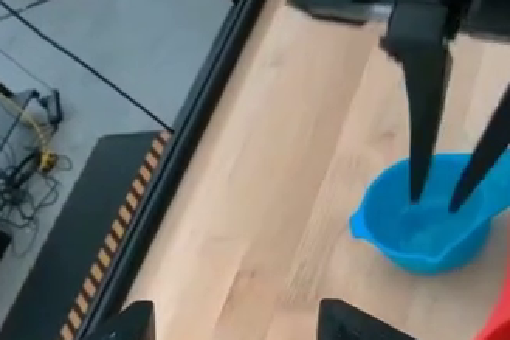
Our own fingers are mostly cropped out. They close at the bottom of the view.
**Question:** How far are the tips of the gripper jaws from the light blue cup at (420, 236) in m? Tell me briefly.
**Answer:** I estimate 0.266 m.

